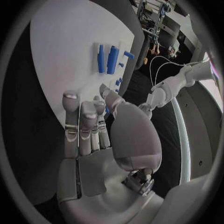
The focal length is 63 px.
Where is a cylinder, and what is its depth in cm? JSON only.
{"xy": [112, 59], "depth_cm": 14.0}
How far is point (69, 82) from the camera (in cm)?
10.0
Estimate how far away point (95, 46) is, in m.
0.106
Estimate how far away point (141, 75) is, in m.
2.337
